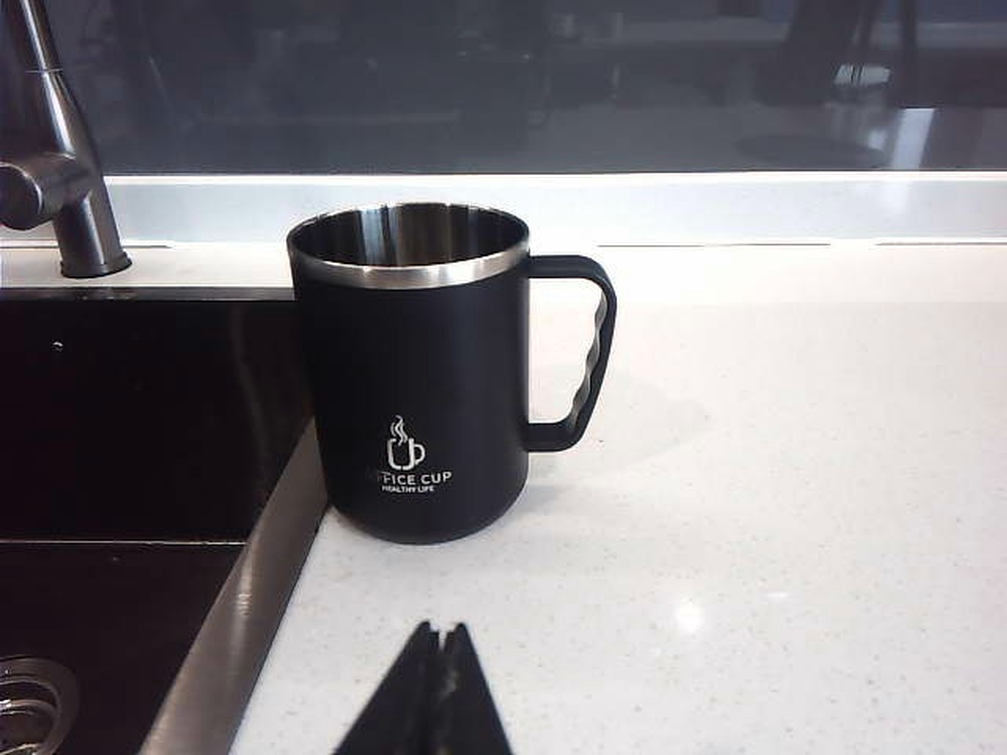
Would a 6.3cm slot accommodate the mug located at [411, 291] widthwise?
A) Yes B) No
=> B)
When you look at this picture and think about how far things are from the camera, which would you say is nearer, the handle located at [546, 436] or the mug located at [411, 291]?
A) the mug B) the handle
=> A)
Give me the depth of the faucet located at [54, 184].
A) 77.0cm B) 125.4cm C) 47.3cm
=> C)
